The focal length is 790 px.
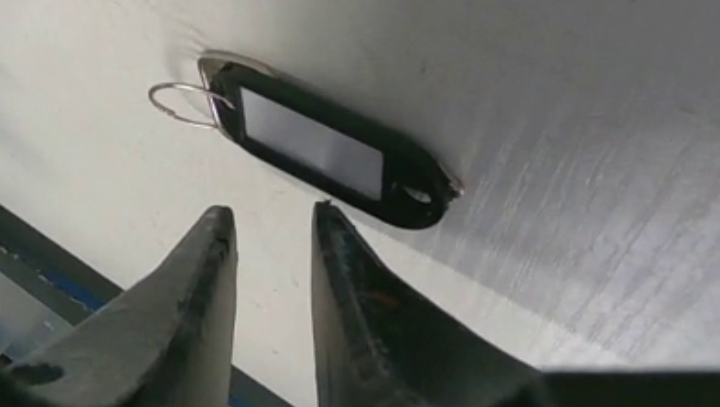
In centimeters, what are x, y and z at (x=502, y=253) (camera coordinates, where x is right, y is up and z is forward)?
(2.4, -0.8, 14.0)

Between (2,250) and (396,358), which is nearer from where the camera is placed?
(396,358)

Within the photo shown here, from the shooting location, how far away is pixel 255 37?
13.1cm

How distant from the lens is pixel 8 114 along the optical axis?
0.233m

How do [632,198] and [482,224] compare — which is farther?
[482,224]

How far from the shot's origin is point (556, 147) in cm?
11.2

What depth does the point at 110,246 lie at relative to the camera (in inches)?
10.74

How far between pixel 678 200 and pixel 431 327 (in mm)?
41

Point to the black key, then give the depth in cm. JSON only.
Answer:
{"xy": [336, 149], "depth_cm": 13.7}

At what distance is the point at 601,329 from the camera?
140 mm

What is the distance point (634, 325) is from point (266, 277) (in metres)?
0.102

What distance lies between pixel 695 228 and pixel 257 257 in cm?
11.7

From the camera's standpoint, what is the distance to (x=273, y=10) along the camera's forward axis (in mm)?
122

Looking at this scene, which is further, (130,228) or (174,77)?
(130,228)

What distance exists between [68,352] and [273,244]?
0.371 ft

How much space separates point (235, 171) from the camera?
0.566 ft

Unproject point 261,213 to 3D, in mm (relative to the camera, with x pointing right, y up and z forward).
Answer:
(-23, -2, 182)

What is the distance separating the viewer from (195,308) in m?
0.093
